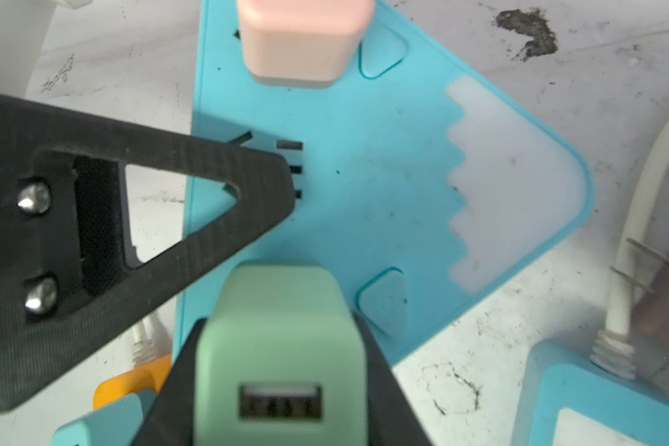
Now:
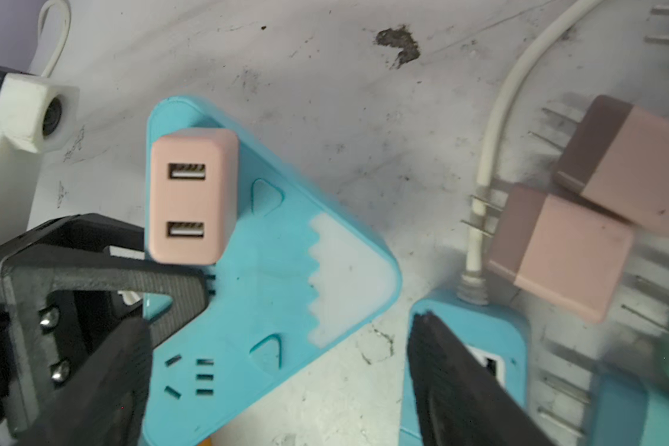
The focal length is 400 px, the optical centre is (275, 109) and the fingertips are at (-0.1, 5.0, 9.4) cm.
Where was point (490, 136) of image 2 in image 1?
[656, 165]
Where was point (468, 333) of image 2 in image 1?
[624, 415]
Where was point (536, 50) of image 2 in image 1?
out of view
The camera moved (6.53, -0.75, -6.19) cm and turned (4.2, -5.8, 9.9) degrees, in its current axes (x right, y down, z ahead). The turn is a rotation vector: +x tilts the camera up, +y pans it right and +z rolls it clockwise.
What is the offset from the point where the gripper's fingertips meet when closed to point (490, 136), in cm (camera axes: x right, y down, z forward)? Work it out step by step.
In image 1: (656, 165)
Lens distortion: small
Corrected for the turn = (656, 165) rotated by (-4.2, 5.8, -9.9) degrees = (752, 125)
Parallax in x = 752 - 490 = 262 px
Pixels from centre = 752 - 275 = 477 px
Depth = (focal length * move right - pixels from centre * move ahead) / parallax = (400 * 6.53 - 477 * (-6.19)) / 262 = (2612 - (-2952.63)) / 262 = 5564.63 / 262 = 21.2 cm
Right of the camera = (x - centre x) * depth / focal length = (490 - 275) * 21.2 / 400 = 11.4 cm
Down from the camera = (y - centre y) * depth / focal length = (136 - 109) * 21.2 / 400 = 1.4 cm
Offset = (right, down, depth) - fingertips = (11.4, 1.4, 21.2) - (-0.1, 5.0, 9.4) = (11.5, -3.6, 11.8) cm
Between the fingers? no
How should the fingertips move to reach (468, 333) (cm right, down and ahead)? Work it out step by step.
In image 1: (624, 415)
Lens distortion: small
Corrected for the turn = (624, 415) rotated by (-4.2, 5.8, -9.9) degrees = (789, 422)
Parallax in x = 789 - 468 = 321 px
Pixels from centre = 789 - 275 = 514 px
Depth = (focal length * move right - pixels from centre * move ahead) / parallax = (400 * 6.53 - 514 * (-6.19)) / 321 = (2612 - (-3181.66)) / 321 = 5793.66 / 321 = 18.0 cm
Right of the camera ~ 8.7 cm
Down from the camera ~ 9.5 cm
Offset = (right, down, depth) - fingertips = (8.7, 9.5, 18.0) - (-0.1, 5.0, 9.4) = (8.8, 4.5, 8.6) cm
Between the fingers? no
